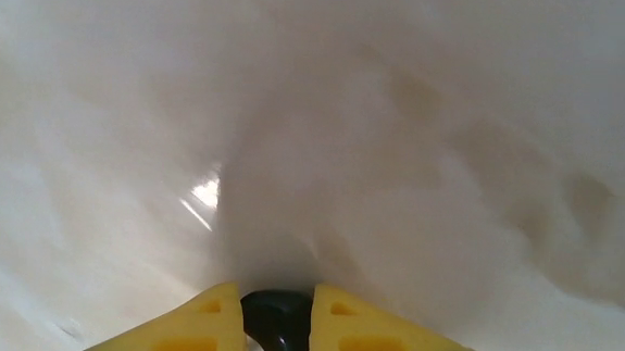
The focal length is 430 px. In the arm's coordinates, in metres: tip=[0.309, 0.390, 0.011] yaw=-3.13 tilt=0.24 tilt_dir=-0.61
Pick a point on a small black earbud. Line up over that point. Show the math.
Small black earbud: at (283, 335)
Going straight down, the gripper lands at: (280, 310)
Error right in the image ~ 0.002 m
Error up in the image ~ -0.001 m
Image right, in the arm's axes = (cos(yaw), sin(yaw)) = (cos(-3.13), sin(-3.13)) = (-1.000, -0.012)
Image up, in the arm's axes = (-sin(yaw), cos(yaw)) = (0.012, -1.000)
Move = error right * image right + error up * image up = 0.002 * (-1.000, -0.012) + (-0.001) * (0.012, -1.000) = (-0.002, 0.001) m
New position = tip + move = (0.309, 0.390) + (-0.002, 0.001) = (0.307, 0.391) m
Distance to move = sqrt((-0.002)**2 + 0.001**2) = 0.002 m
Lined up before moving (within 0.02 m)? 0.002 < 0.02, so yes
